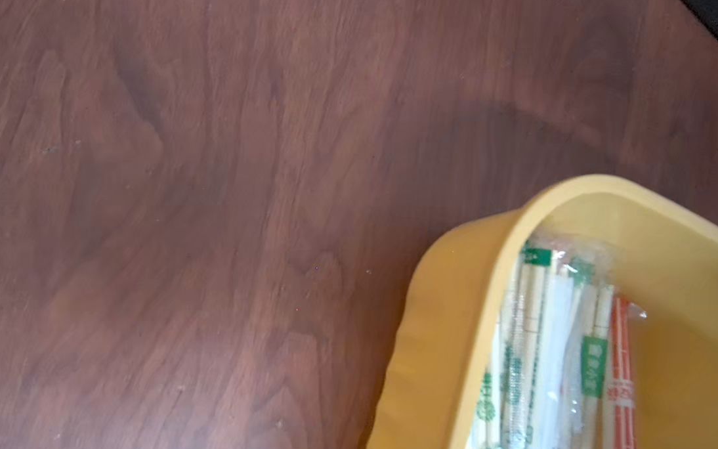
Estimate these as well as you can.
Input: What distance separates the spot at (x=366, y=347) from the camera?
A. 0.101m B. 0.191m
Output: B
Input: Estimate depth: the spot at (x=197, y=225).
A. 0.051m B. 0.075m C. 0.110m D. 0.162m
Output: D
Input: The spot at (x=154, y=363) and the spot at (x=170, y=381): distance, in meters?
Output: 0.009m
Input: Please tell me the depth of the spot at (x=154, y=363) as seen from the camera.
A. 1.269m B. 0.152m C. 0.626m D. 0.309m
Output: B
Input: Depth of the spot at (x=436, y=148) from the viewer?
A. 0.135m B. 0.213m
Output: B
Input: From the camera's point of view, which is nearer: the spot at (x=435, y=17) or the spot at (x=409, y=350)?
A. the spot at (x=435, y=17) B. the spot at (x=409, y=350)
Output: B
